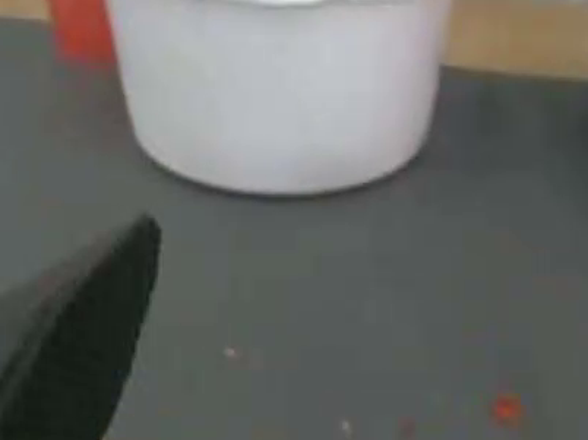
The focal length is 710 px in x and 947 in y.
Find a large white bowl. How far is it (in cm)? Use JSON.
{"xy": [277, 27], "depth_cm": 34.1}
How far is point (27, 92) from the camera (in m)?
0.488
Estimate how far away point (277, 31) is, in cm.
34.2
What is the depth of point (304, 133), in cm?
37.3
